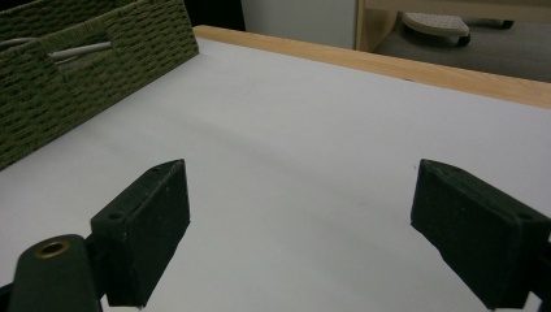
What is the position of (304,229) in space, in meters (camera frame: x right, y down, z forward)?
(0.026, 0.066, 0.252)

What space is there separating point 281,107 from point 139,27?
0.269m

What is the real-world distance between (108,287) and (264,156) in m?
0.260

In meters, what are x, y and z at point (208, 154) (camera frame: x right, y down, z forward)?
(-0.080, -0.002, 0.339)

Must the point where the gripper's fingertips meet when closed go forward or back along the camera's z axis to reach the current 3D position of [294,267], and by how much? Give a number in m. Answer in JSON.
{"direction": "forward", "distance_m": 0.117}

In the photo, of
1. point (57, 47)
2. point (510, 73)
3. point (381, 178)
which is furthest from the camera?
point (510, 73)

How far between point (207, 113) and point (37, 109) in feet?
0.737

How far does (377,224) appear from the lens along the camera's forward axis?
24.6 cm

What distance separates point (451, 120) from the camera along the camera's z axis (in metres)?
0.326

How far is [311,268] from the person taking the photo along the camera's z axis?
0.226m

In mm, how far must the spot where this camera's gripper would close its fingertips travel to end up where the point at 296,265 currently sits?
144

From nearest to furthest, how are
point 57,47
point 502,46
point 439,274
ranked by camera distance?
point 439,274, point 57,47, point 502,46

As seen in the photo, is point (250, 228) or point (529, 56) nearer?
point (250, 228)

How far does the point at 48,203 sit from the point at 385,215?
14.14 inches

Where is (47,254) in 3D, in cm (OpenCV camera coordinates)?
(-5.0, 2.2, 6.1)

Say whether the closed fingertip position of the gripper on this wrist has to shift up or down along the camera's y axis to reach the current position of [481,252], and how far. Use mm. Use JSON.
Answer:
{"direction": "down", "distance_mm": 19}

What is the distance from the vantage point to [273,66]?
0.469 metres

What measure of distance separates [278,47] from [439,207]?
52.6 centimetres

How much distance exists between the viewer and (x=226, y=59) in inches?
20.23

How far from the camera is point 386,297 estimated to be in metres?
0.204

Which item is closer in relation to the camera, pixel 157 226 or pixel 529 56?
pixel 157 226

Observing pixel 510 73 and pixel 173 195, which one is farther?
pixel 510 73

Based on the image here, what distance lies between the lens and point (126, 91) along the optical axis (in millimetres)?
462

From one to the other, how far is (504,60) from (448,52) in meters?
0.260

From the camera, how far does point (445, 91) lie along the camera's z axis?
14.37 inches

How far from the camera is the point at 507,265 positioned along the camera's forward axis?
0.067m

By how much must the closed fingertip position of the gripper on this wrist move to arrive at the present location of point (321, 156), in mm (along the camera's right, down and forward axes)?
(43, -6, 200)
